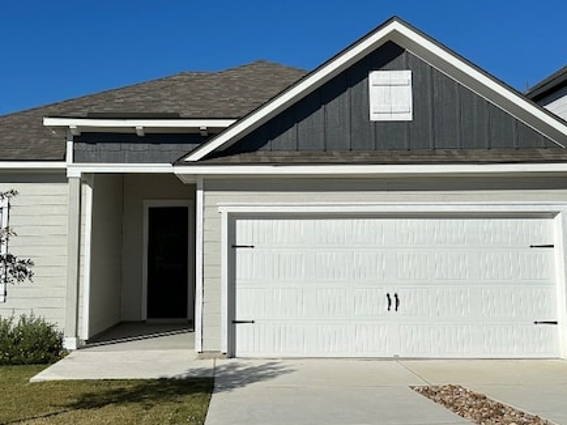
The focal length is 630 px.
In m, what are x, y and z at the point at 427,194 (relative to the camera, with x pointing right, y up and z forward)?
(2.25, 0.29, 10.06)

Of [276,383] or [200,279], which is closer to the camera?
[276,383]

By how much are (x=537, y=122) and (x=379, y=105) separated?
2.50 m

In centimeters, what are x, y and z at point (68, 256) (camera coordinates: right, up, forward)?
(-368, -76, 1065)

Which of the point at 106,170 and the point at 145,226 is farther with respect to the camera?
the point at 145,226

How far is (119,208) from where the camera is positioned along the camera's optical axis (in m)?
13.4

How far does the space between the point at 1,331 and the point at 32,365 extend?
84 centimetres

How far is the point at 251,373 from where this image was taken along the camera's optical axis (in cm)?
874

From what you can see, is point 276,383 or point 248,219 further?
point 248,219

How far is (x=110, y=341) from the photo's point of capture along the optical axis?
11.1 metres

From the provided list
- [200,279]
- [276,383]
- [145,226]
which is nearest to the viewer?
[276,383]

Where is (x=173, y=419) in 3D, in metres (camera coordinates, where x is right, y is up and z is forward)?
(-1.11, -2.07, 6.37)

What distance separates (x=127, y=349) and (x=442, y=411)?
18.3ft

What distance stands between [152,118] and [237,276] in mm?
3162

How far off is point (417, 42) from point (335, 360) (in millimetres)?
5161

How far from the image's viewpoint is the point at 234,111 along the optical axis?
11552 mm

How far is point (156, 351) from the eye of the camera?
10311 mm

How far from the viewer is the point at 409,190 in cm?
1005

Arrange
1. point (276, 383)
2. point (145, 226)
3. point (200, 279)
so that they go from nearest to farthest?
point (276, 383) → point (200, 279) → point (145, 226)

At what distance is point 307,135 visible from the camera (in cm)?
1023

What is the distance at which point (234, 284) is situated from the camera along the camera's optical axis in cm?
981

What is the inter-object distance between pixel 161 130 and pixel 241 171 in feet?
6.77

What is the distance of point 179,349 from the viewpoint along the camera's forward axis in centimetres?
1038
